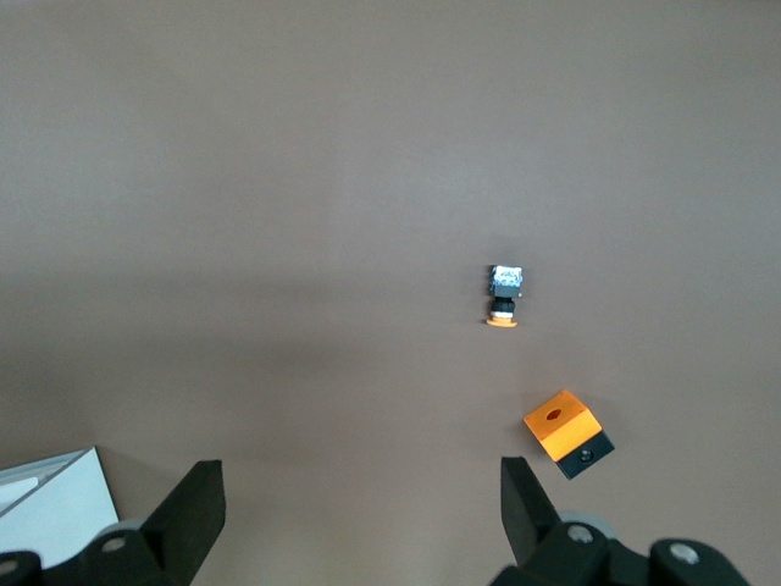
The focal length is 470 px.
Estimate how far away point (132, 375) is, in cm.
63.1
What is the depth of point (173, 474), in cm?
65.0
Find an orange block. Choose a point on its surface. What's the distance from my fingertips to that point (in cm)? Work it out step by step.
Where the fingertips would meet: at (362, 466), depth ≈ 16.4 cm
Orange block: at (563, 424), depth ≈ 57.2 cm
Ahead = object depth − fingertip depth = 57.2 − 16.4 = 40.8 cm
Right of the fingertips ≈ 21.7 cm
Down from the fingertips ≈ 9.7 cm
Total distance = √(ahead² + right² + down²) = √(40.8² + 21.7² + 9.7²) = 47.2 cm
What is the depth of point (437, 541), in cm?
67.0
